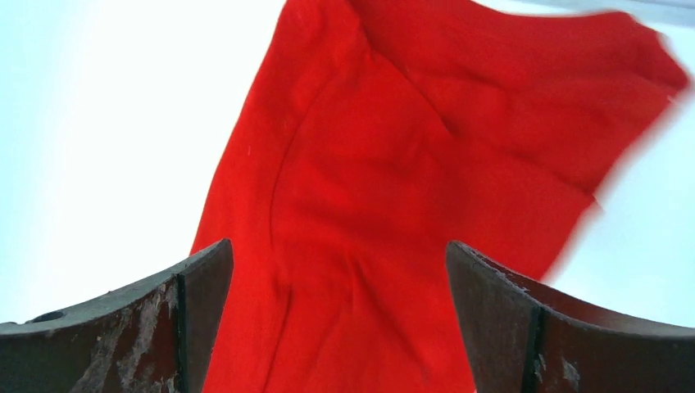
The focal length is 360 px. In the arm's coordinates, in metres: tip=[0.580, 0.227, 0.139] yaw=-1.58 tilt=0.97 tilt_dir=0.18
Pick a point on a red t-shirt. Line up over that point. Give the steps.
Red t-shirt: at (393, 189)
Going straight down, the gripper lands at: (384, 238)
Offset right in the image ≈ 0.008 m
Offset up in the image ≈ 0.036 m
Image right, in the arm's axes = (cos(yaw), sin(yaw)) = (cos(-1.58), sin(-1.58)) = (-0.009, -1.000)
Image up, in the arm's axes = (-sin(yaw), cos(yaw)) = (1.000, -0.009)
Move = offset right × image right + offset up × image up = 0.008 × (-0.009, -1.000) + 0.036 × (1.000, -0.009) = (0.036, -0.008) m
New position = tip + move = (0.580, 0.227) + (0.036, -0.008) = (0.616, 0.219) m
Distance to move = √(0.036² + (-0.008)²) = 0.037 m
Lined up to begin with (within 0.02 m)? 0.037 ≥ 0.02, so no
